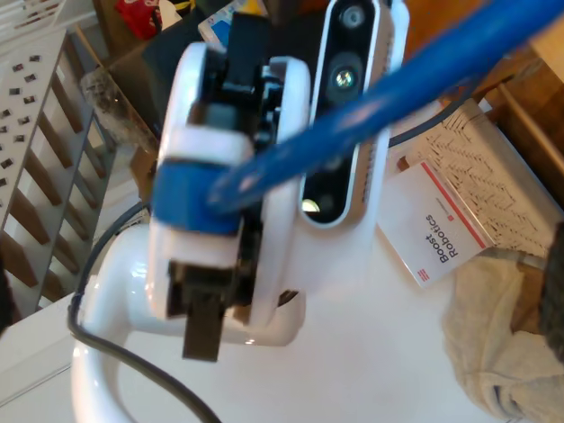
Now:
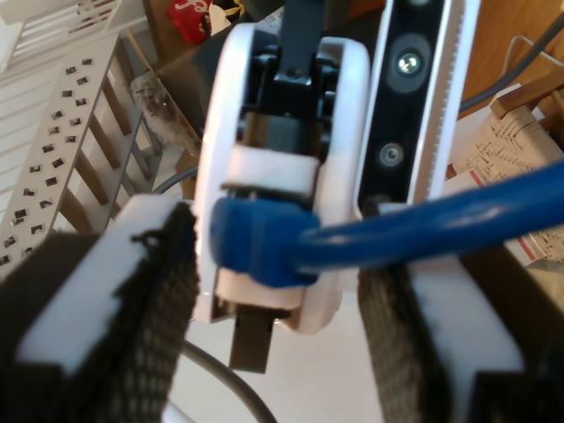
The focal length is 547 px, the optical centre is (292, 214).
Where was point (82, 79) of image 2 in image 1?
[30, 76]
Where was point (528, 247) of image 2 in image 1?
[477, 235]
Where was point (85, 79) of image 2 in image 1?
[33, 76]
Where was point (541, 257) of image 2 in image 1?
[491, 245]
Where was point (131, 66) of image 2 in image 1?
[81, 62]
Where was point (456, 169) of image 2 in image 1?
[408, 162]
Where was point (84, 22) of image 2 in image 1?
[30, 18]
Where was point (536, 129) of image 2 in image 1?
[483, 121]
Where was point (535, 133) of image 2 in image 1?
[482, 125]
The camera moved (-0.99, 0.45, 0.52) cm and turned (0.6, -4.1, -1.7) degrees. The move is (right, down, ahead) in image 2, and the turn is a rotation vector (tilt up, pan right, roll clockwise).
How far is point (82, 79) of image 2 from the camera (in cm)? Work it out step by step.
Match in image 1: (30, 76)
Lens distortion: small
Without the rotation = (30, 76) rotated by (-0.6, 4.1, 1.7) degrees = (81, 79)
Parallax in x = 81 − 82 = -1 px, too small to triangulate
Depth ≈ 371.1 cm
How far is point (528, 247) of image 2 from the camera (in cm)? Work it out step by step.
Match in image 1: (477, 235)
Lens distortion: small
Without the rotation = (477, 235) rotated by (-0.6, 4.1, 1.7) degrees = (521, 248)
Parallax in x = 521 − 528 = -7 px, too small to triangulate
Depth ≈ 144.3 cm
